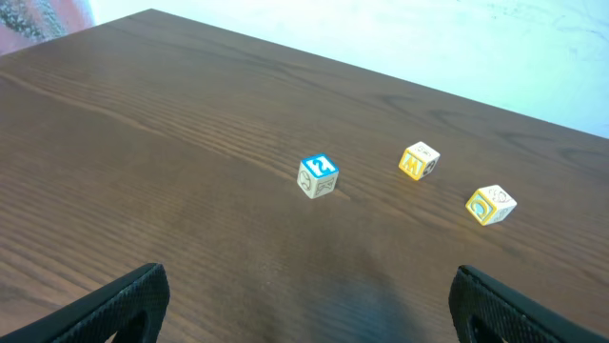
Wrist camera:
* **estimated width of the block seen at (491, 204) (cm):** 4.1
